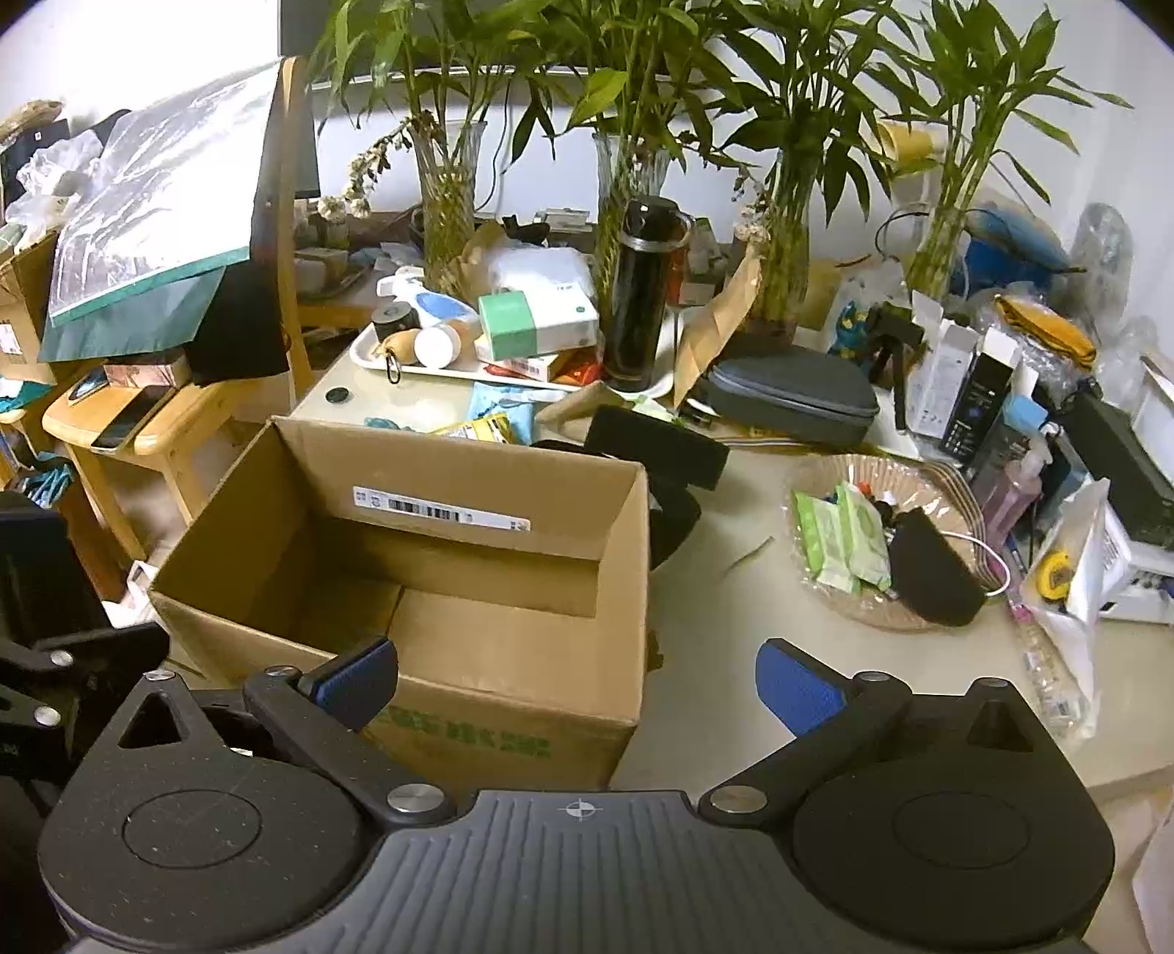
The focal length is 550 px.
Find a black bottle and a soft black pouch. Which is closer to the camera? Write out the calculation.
Black bottle: at (646, 293), depth ≈ 58.6 cm
Soft black pouch: at (932, 569), depth ≈ 44.2 cm
Compare the depths: 44.2 < 58.6
Answer: soft black pouch
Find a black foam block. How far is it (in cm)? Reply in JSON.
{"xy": [656, 436], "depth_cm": 49.6}
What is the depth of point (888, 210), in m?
0.944
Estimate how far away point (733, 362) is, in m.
0.599
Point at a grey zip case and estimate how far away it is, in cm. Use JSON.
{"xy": [793, 396], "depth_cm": 57.1}
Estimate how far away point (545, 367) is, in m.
0.655
